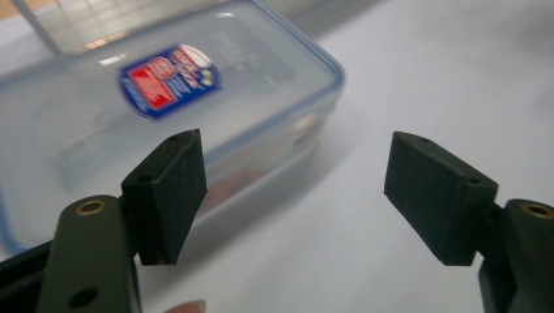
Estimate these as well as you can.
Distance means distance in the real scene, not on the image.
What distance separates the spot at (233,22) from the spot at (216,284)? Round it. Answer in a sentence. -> The distance separating the spot at (233,22) and the spot at (216,284) is roughly 17 cm.
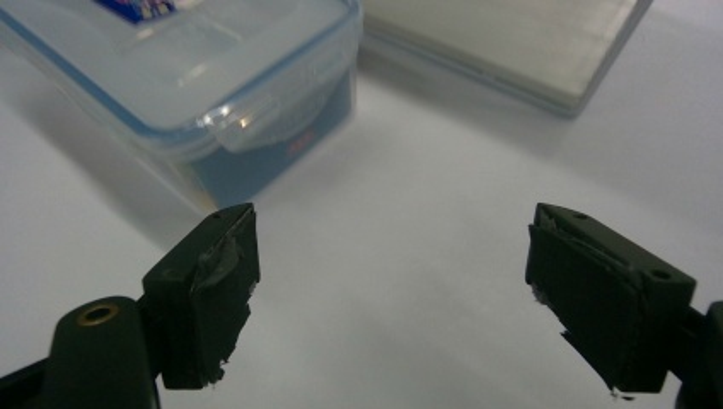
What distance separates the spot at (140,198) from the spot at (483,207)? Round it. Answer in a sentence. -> The distance separating the spot at (140,198) and the spot at (483,207) is roughly 19 cm.
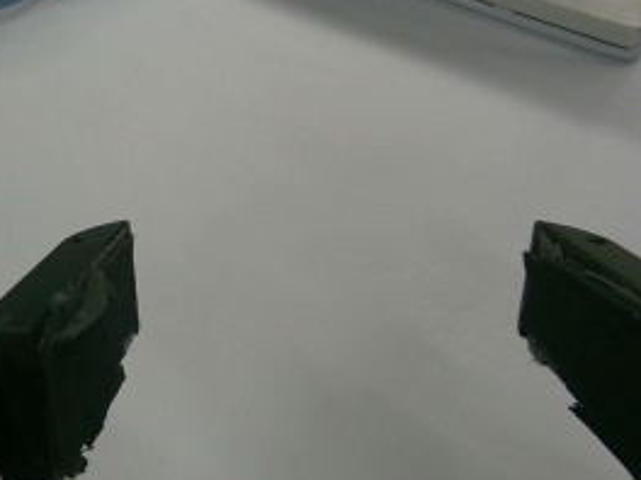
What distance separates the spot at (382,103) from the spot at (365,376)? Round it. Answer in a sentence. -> The distance separating the spot at (382,103) and the spot at (365,376) is roughly 12 cm.
